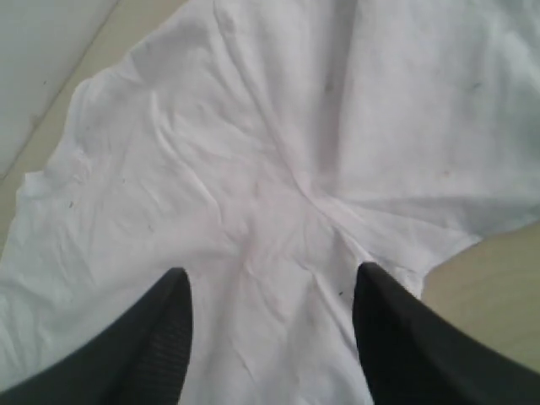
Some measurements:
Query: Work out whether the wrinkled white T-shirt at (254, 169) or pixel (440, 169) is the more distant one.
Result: The wrinkled white T-shirt at (254, 169)
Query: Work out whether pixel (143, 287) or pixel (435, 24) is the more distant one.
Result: Pixel (143, 287)
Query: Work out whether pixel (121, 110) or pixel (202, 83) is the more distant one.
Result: Pixel (121, 110)
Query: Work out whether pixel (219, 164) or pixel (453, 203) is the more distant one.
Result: Pixel (219, 164)
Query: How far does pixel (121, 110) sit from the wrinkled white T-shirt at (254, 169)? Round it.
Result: 0.13 meters
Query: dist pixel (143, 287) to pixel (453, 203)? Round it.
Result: 0.23 meters
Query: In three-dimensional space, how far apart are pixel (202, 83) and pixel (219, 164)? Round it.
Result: 0.05 meters
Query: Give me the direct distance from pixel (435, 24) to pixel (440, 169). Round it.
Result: 0.06 meters
